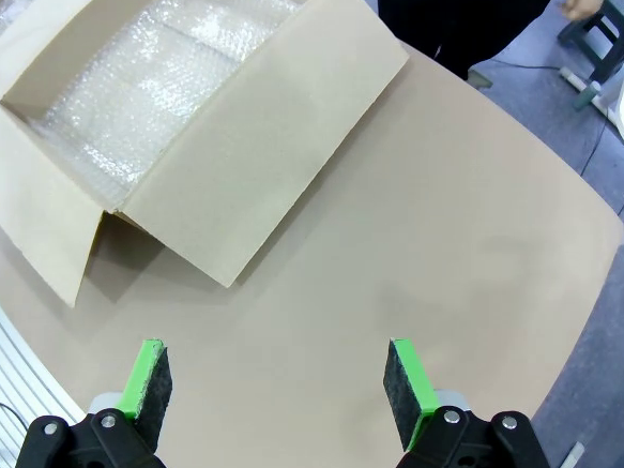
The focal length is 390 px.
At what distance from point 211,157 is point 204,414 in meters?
0.256

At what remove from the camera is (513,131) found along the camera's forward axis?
429 mm

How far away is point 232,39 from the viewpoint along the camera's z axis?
0.444 meters

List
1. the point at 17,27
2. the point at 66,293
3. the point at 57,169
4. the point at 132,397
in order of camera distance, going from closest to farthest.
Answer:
the point at 132,397 → the point at 57,169 → the point at 66,293 → the point at 17,27

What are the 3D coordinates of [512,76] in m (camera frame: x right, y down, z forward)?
(0.903, -0.717, 1.490)

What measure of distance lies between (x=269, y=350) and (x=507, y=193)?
319 millimetres

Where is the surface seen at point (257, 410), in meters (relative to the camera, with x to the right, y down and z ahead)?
(-0.055, 0.178, 0.360)

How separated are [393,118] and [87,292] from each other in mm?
406

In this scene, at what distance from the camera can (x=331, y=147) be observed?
0.389 m

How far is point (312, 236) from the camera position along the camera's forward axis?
399mm

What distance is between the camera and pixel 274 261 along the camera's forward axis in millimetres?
393

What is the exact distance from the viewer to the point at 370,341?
375mm

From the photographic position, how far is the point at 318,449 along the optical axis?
0.350 metres

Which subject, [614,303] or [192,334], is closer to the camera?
[192,334]

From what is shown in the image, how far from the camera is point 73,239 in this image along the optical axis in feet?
1.033

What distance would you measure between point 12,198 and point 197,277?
0.236 meters

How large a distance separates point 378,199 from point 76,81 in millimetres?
427

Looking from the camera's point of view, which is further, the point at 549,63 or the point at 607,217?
the point at 549,63

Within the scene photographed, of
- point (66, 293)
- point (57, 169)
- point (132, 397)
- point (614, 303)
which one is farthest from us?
point (614, 303)

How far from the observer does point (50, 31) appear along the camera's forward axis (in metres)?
0.362

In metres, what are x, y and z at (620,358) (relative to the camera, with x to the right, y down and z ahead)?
(1.301, 0.503, 1.194)

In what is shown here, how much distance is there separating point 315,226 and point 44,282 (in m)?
0.336

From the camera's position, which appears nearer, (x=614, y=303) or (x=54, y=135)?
(x=54, y=135)
